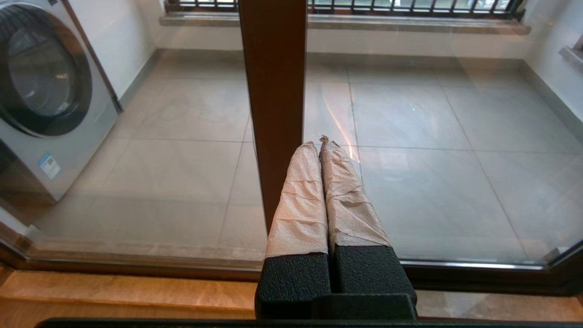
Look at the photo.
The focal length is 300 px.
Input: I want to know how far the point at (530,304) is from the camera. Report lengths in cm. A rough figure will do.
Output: It's 107 cm away.
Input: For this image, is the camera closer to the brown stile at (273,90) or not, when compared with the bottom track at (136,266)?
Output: Yes
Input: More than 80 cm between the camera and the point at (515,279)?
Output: Yes
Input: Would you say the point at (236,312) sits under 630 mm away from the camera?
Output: No
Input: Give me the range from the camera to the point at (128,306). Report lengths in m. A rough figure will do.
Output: About 1.03 m.
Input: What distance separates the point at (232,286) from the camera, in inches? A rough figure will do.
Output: It's roughly 43 in from the lens.
